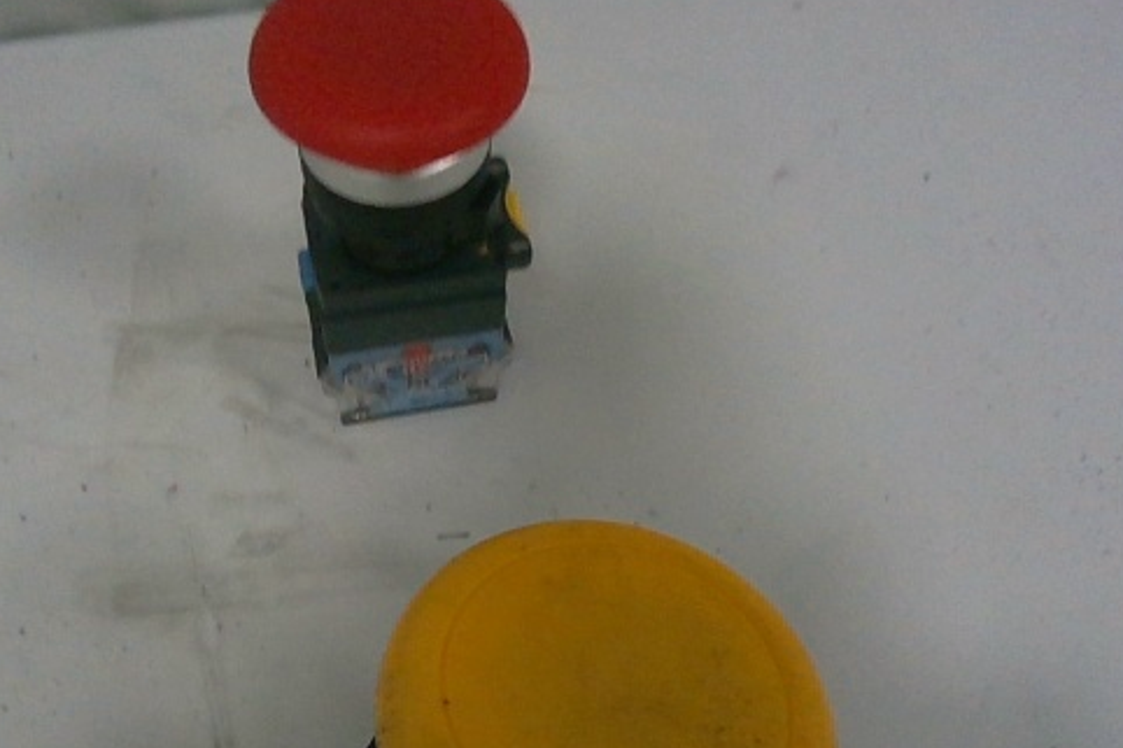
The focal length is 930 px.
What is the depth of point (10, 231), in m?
0.207
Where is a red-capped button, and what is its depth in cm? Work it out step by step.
Pixel: (387, 61)
Endpoints: (250, 65), (527, 65)
Size in pixels = 527 - 250 = 277 px
True size ≈ 3.7 cm
Distance = focal length * true size / size in pixels = 930 * 3.7 / 277 = 12.4 cm
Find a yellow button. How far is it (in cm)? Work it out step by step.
Pixel: (604, 730)
Endpoints: (378, 738), (832, 738)
Size in pixels = 832 - 378 = 454 px
True size ≈ 3.6 cm
Distance = focal length * true size / size in pixels = 930 * 3.6 / 454 = 7.4 cm
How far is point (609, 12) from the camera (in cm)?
23.7
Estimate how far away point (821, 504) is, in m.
0.181
